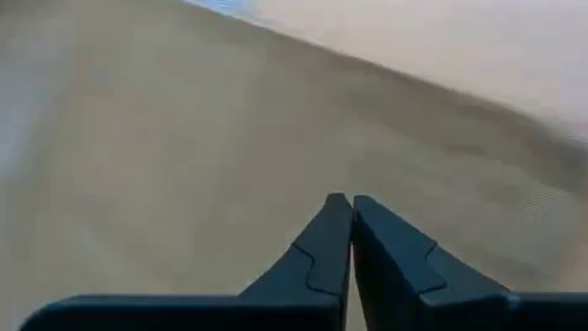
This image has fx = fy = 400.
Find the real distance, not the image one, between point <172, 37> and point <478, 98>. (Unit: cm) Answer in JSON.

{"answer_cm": 13.5}

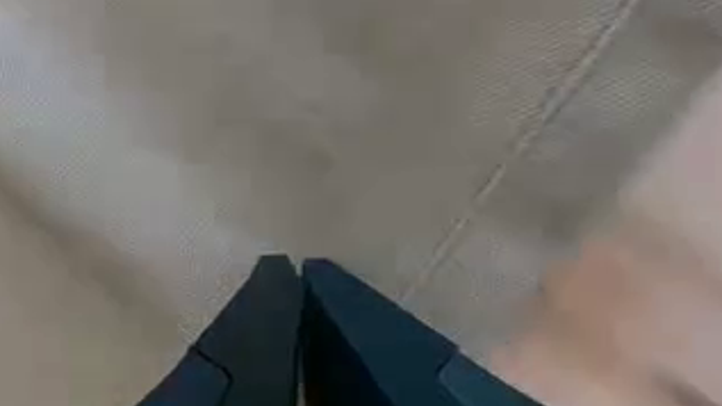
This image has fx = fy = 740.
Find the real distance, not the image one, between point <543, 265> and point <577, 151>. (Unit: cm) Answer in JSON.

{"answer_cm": 1.7}

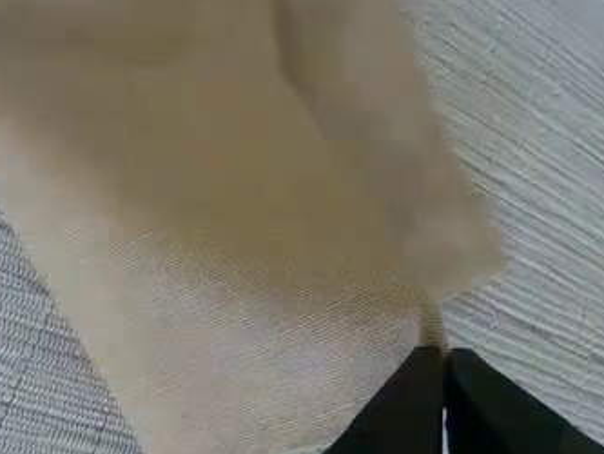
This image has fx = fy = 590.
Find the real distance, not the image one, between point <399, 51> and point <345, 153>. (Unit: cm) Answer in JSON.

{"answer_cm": 4.7}

